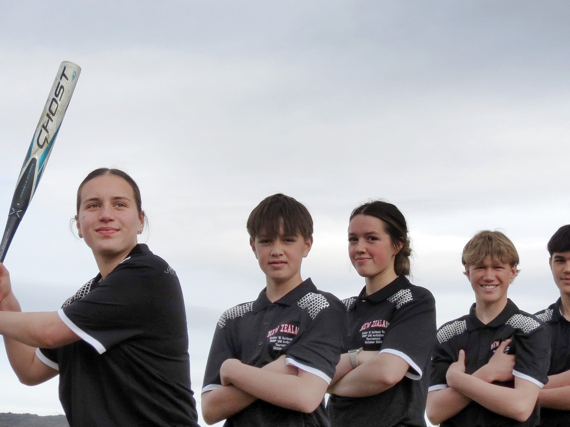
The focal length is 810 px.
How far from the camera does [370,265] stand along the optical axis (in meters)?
5.22

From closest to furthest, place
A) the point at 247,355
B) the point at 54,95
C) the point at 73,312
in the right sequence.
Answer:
the point at 73,312
the point at 247,355
the point at 54,95

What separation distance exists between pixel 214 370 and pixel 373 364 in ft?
3.02

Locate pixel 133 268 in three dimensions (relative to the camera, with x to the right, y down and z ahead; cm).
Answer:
(-74, 27, 399)

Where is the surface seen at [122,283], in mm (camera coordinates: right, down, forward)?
(-779, 333, 3931)

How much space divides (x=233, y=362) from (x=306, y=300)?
0.58 metres

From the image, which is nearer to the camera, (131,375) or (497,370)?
(131,375)

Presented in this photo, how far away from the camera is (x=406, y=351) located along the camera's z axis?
4840 millimetres

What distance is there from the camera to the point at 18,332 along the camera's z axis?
153 inches

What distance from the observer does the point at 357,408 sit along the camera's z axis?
493 cm

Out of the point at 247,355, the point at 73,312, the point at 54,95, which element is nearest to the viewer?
the point at 73,312

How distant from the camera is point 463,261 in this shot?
5.88 metres

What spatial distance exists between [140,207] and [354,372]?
1.58 m

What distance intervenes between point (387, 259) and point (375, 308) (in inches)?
13.0

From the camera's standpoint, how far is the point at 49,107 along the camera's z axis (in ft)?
18.4

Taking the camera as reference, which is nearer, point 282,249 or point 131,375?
point 131,375

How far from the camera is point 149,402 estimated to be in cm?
389

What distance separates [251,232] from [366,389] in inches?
45.1

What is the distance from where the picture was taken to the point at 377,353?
4.89 metres

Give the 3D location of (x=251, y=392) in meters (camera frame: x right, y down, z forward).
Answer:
(-0.17, 0.93, 4.26)

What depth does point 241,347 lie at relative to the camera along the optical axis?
4.72 m

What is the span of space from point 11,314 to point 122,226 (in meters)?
0.69

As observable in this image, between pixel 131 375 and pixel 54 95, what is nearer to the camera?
pixel 131 375
